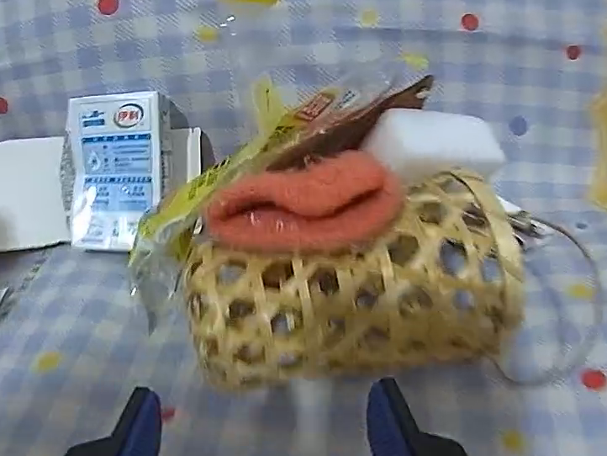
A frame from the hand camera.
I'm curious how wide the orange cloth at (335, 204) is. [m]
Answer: roughly 0.031 m
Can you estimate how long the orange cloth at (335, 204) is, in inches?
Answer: That's around 2.9 in.
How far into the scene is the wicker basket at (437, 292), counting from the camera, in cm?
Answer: Roughly 19.4 cm from the viewpoint.
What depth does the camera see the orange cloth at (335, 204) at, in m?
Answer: Looks like 0.183 m.
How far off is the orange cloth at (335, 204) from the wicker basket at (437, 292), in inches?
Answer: About 2.1 in.
